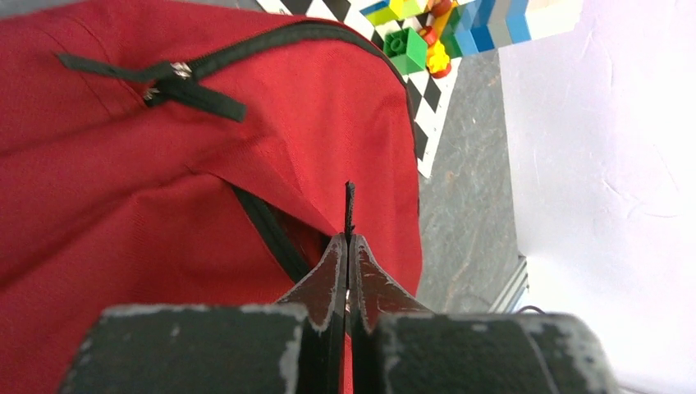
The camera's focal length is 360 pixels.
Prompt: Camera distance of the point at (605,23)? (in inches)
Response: 22.3 in

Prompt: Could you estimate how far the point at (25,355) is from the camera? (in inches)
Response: 4.7 in

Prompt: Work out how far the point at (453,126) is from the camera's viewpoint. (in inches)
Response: 20.3 in

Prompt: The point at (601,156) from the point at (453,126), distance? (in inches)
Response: 12.5 in

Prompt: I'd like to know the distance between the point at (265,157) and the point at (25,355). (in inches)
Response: 4.3 in

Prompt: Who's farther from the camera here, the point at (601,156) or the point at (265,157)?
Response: the point at (601,156)

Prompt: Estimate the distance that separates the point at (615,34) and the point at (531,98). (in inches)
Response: 5.9 in

